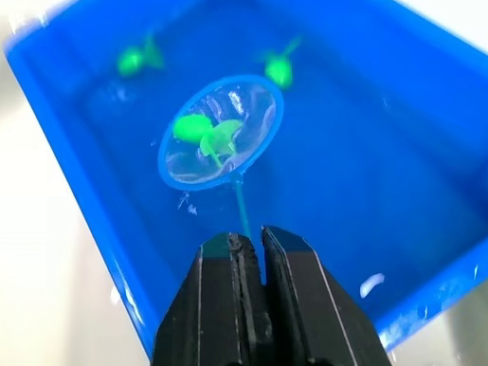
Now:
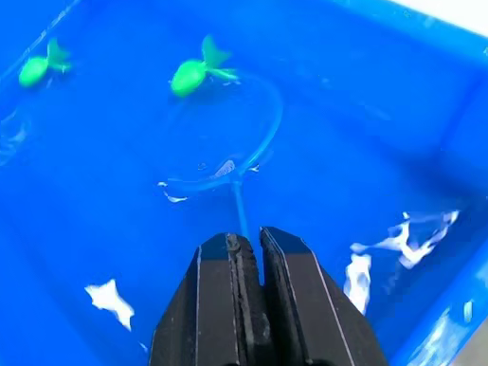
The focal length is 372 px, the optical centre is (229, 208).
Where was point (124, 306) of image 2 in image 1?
hidden
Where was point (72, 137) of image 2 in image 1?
hidden
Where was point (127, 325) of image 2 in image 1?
hidden
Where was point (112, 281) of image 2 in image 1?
hidden
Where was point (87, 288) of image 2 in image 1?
hidden
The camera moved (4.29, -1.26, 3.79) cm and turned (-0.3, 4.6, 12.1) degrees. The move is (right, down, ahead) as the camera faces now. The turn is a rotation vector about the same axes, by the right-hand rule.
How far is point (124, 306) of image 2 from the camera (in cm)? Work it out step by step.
Match in image 1: hidden, so can't triangulate
Depth by eye ≈ 16.8 cm
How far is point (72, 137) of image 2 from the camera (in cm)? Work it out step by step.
Match in image 1: hidden, so can't triangulate
Depth by eye ≈ 21.9 cm
